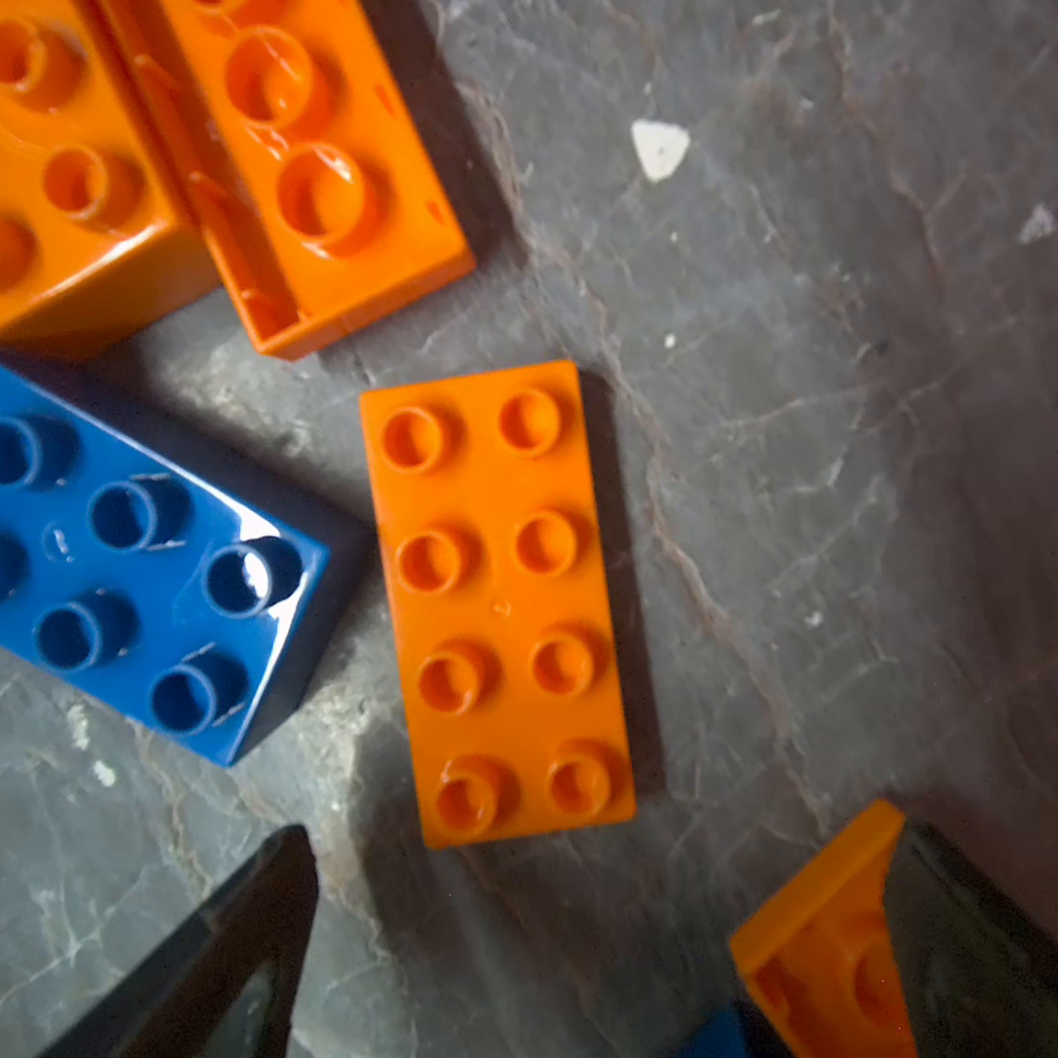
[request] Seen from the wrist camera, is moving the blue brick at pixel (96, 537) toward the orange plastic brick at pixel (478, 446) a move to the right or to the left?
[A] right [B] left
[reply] A
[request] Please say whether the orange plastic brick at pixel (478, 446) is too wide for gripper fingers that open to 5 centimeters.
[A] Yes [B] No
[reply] B
